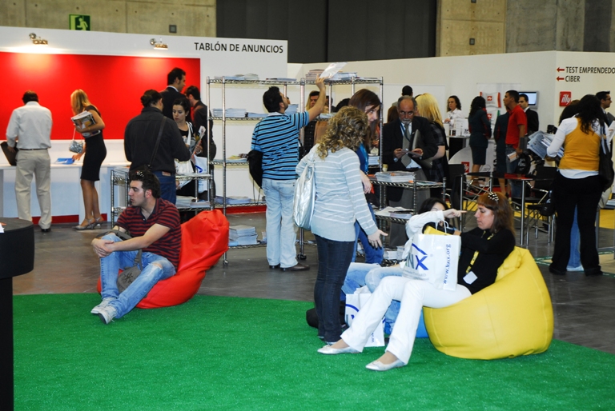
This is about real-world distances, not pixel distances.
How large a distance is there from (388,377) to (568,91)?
30.9 feet

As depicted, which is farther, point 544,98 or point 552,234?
point 544,98

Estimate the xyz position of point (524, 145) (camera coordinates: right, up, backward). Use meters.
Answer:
(3.03, 0.84, -10.59)

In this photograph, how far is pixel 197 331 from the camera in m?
4.93

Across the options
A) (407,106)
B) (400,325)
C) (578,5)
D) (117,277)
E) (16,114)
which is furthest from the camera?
(578,5)

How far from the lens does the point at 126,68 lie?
1059cm

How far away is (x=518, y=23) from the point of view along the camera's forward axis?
17.2m

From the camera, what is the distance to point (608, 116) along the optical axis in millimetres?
7844

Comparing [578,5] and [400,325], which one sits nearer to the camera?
[400,325]

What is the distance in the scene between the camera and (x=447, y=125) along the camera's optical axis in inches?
540

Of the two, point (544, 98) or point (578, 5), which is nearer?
point (544, 98)

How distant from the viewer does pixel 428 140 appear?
7.23 metres

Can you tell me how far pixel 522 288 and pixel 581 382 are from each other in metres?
0.61

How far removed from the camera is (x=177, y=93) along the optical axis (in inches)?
330

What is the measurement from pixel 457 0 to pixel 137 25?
7803mm

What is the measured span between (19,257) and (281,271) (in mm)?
4526

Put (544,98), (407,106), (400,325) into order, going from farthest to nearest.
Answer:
(544,98)
(407,106)
(400,325)

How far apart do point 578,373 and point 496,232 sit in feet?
2.91

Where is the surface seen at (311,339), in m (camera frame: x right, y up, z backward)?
(0.02, -0.84, -4.73)

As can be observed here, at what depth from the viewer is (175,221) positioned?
539 centimetres

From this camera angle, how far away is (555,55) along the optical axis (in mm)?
12094

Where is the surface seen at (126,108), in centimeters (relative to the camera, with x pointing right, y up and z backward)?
(-257, 139, -1077)

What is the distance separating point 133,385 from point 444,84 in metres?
11.4
